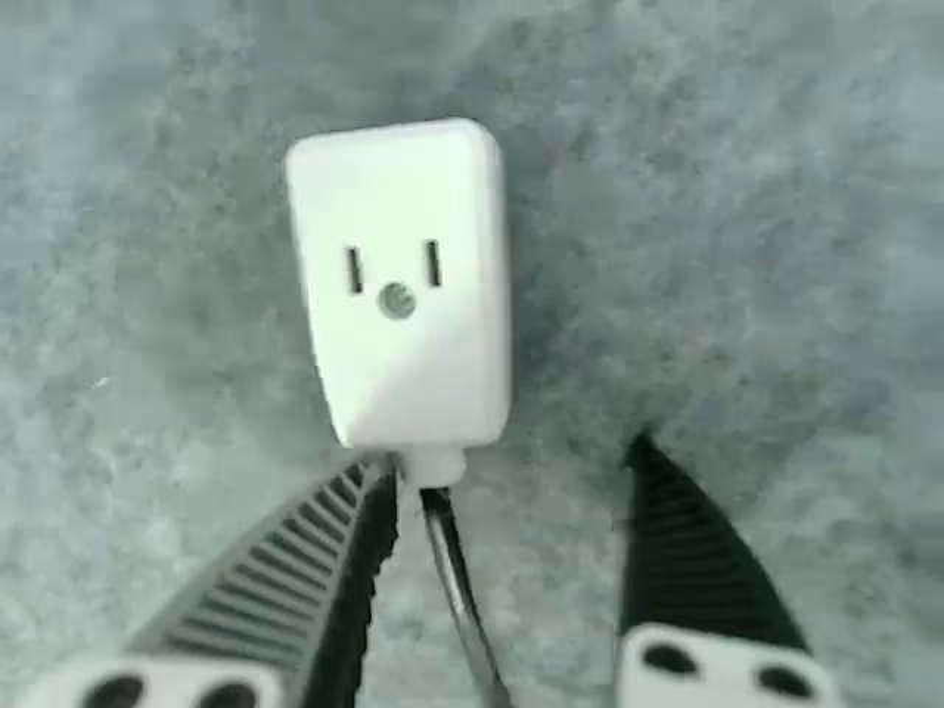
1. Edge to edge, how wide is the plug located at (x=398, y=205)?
It measures about 3.1 cm.
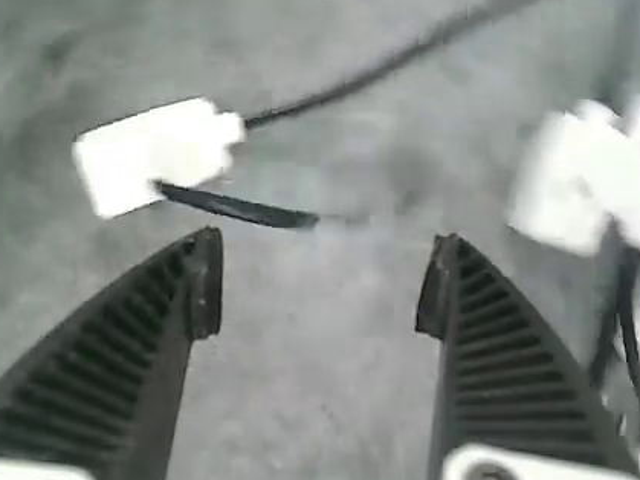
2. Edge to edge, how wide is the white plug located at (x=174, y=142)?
It measures about 2.9 cm.
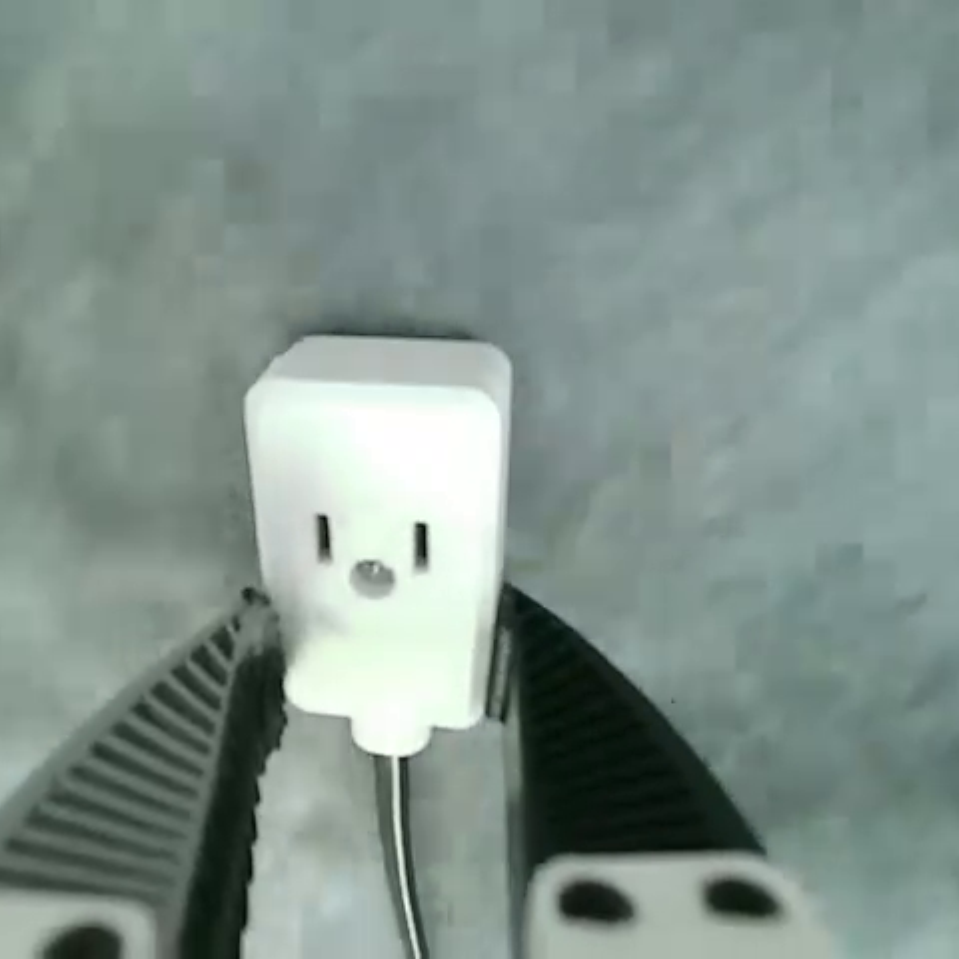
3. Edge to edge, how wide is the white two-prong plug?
It measures about 2.9 cm.
